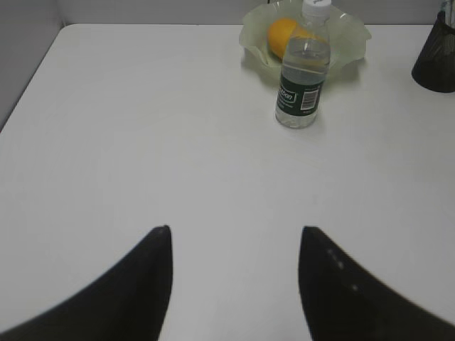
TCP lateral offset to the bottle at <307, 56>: 9.0 cm right.
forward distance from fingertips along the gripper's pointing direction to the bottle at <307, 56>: 33.5 cm.
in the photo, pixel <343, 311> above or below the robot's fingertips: Below.
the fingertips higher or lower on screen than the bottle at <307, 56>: Lower.
